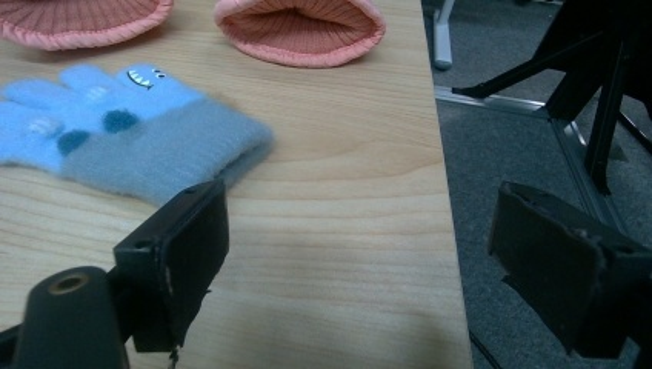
(1) Depth reading at point (206, 159)? I need it in cm. Digits only.
Solution: 13
(2) Give me the range from the camera to point (346, 271). I need it in cm. Digits only.
Solution: 12
(3) please estimate depth for point (386, 335)
I need it in cm. Digits only.
Solution: 11
